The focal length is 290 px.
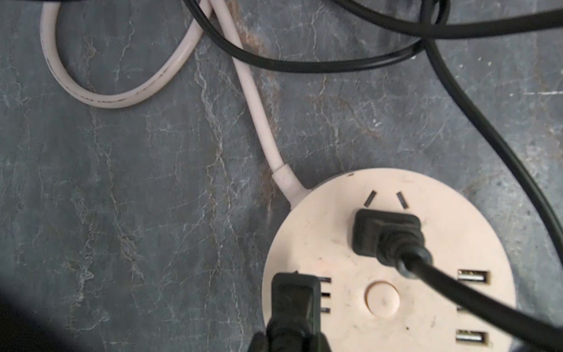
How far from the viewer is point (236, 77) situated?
0.169 meters

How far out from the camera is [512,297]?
0.396ft

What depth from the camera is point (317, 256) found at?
133 millimetres

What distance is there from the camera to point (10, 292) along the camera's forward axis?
187 millimetres

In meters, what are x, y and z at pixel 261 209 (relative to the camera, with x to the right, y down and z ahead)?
(-0.011, 0.018, 0.166)

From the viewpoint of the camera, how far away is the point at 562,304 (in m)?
0.143

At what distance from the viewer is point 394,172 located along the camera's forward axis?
128 millimetres

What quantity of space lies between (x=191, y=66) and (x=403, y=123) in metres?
0.123

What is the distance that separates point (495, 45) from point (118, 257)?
0.235 m

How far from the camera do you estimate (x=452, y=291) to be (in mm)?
71

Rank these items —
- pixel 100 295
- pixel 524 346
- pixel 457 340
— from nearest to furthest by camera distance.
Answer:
pixel 457 340
pixel 524 346
pixel 100 295

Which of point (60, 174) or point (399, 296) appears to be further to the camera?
point (60, 174)

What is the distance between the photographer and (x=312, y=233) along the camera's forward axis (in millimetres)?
133

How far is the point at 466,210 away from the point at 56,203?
22.4cm

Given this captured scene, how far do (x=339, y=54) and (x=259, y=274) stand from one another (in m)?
0.123

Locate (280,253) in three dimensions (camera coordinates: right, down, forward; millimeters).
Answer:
(0, 33, 135)

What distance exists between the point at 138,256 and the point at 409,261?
0.497ft

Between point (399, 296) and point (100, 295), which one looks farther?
point (100, 295)

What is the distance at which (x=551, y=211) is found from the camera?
118 millimetres

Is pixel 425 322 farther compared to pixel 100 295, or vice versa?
pixel 100 295

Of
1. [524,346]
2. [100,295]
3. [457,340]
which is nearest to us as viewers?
[457,340]

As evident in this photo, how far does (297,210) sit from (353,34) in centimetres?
9.6

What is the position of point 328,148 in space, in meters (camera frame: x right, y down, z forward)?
(0.026, -0.014, 0.161)
